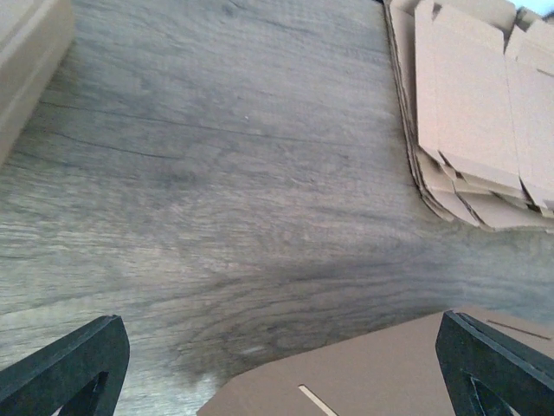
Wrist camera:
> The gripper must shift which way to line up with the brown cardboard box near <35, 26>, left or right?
For the brown cardboard box near <35, 26>, it's left.
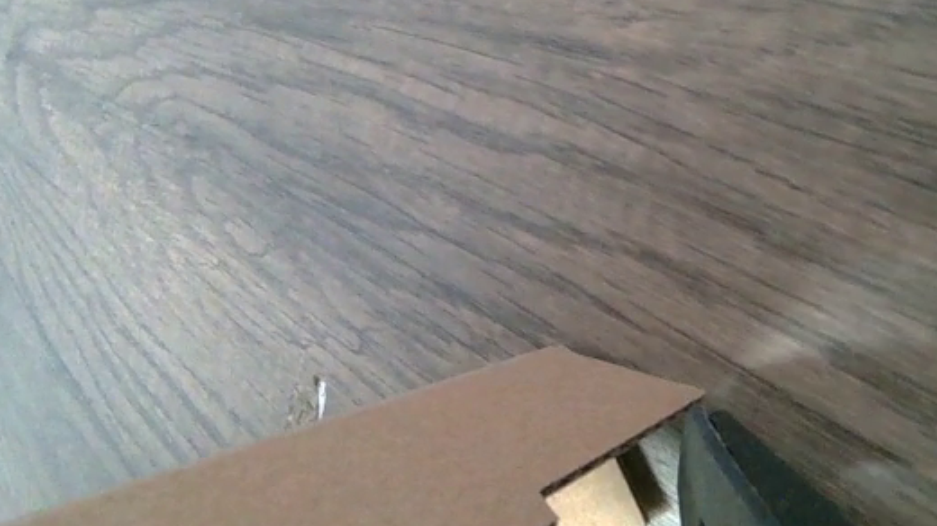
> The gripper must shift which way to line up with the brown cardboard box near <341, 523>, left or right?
For the brown cardboard box near <341, 523>, it's left.
